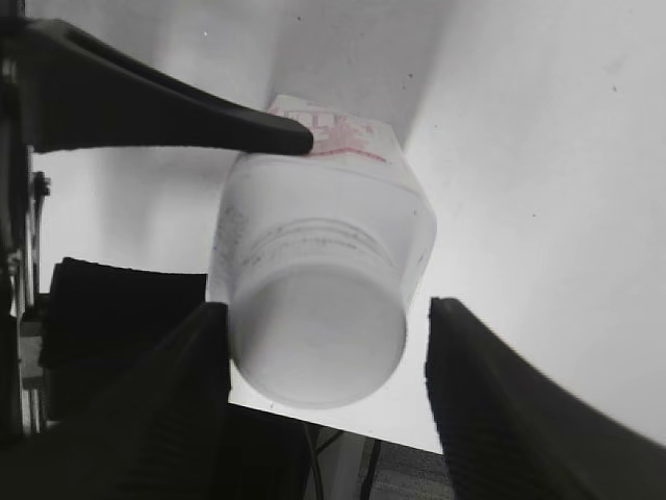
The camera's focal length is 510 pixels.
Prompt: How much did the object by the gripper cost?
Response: The photo can't show that.

Prompt: From where the camera is, is the spot at pixel (16, 452) the more distant one compared to the spot at pixel (214, 329)?
Response: no

Prompt: The spot at pixel (262, 299) — depth? Use inches. Digits only.
Response: 4.1

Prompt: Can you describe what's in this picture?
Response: A white bottle-like container with a round cap and some reddish printing is seen close up among dark gripper fingers, above a plain pale surface.

Prompt: Pick the farther one: the spot at pixel (251, 153) or the cap at (318, 334).
Response: spot at pixel (251, 153)

Prompt: How far is the spot at pixel (16, 452) to the cap at (318, 334)? Use inches. Digits only.
Response: 2.2

